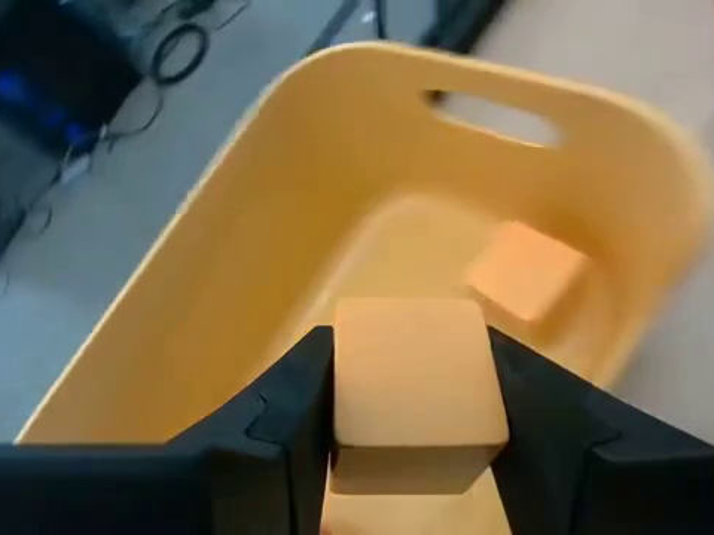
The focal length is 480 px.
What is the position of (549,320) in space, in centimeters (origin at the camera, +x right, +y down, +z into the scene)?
(6.5, 1.8, 16.1)

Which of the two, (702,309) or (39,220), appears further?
(39,220)

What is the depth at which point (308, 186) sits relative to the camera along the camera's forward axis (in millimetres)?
199

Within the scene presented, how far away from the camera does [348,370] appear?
8.7cm

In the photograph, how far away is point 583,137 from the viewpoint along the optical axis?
0.134 meters

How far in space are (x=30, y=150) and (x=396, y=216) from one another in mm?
2427

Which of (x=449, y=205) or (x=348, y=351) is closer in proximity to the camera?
(x=348, y=351)

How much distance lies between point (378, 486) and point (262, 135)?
12.7 cm

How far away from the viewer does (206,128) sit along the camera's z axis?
168.6 centimetres

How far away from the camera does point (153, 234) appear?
158.9cm

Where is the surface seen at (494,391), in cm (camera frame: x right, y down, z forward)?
(2.5, 2.2, 8.6)

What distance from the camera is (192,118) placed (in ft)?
5.718

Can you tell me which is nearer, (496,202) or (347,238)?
(496,202)

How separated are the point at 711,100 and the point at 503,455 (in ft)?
0.603

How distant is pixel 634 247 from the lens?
0.148m

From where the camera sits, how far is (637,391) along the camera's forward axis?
16.1 cm

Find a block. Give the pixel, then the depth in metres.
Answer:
(414,390), 0.085 metres
